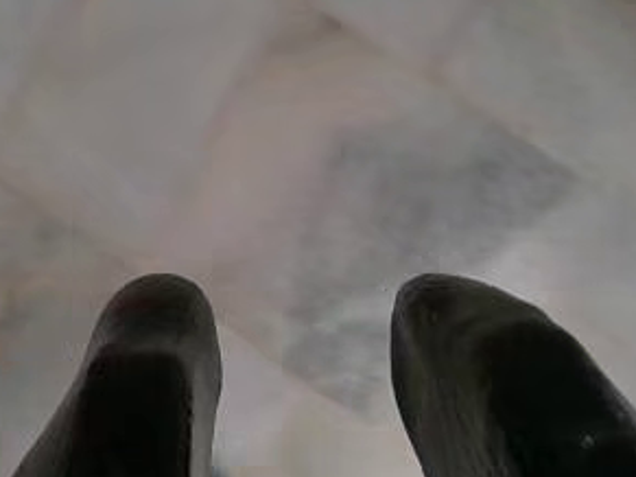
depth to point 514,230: 27 inches
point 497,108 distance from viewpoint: 27 inches
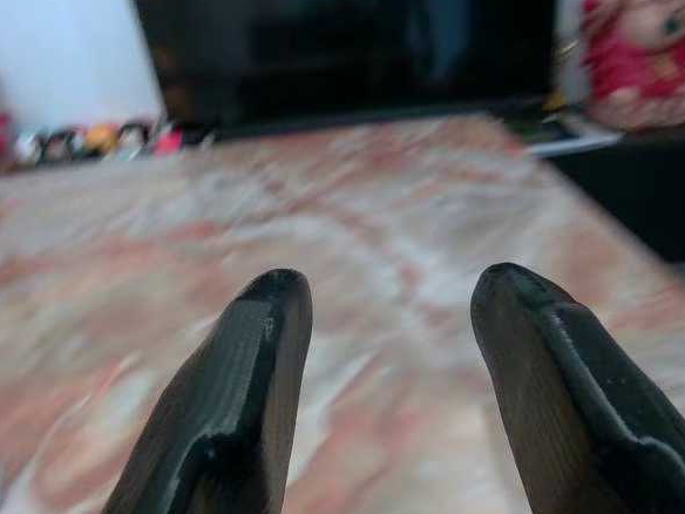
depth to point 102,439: 11 inches
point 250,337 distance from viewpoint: 3 inches
